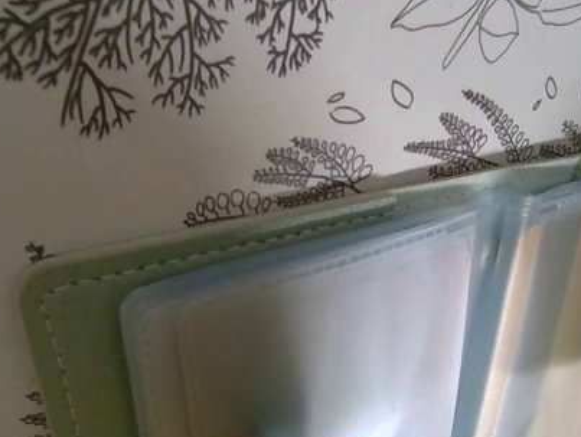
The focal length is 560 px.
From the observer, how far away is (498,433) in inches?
5.12

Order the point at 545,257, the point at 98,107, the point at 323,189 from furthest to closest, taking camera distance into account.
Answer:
the point at 545,257, the point at 323,189, the point at 98,107

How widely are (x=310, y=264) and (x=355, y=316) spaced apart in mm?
14

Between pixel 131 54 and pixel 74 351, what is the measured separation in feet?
0.13

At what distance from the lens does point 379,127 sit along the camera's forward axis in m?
0.09

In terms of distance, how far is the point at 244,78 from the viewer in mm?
76

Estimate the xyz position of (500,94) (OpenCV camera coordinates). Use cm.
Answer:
(3.7, -2.1, 10.0)

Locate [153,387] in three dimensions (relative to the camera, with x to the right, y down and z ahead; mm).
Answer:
(-20, 25, 80)

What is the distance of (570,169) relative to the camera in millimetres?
116

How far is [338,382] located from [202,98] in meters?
0.05

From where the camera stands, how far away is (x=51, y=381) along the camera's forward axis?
77 mm

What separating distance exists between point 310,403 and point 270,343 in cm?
1.6

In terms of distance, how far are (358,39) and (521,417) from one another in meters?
0.10

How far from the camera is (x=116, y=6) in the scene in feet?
0.21

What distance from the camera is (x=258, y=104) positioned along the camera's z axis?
78 mm

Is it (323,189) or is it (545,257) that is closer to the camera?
(323,189)

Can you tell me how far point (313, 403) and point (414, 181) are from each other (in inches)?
1.66

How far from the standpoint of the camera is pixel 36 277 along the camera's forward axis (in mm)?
71

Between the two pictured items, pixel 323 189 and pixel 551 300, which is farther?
pixel 551 300

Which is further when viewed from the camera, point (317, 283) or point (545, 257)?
point (545, 257)

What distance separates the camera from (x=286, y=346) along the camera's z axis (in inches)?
3.52

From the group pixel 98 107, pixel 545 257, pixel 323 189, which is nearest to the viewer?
pixel 98 107

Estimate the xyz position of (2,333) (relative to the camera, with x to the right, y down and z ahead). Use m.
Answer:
(-0.038, 0.015, 0.072)
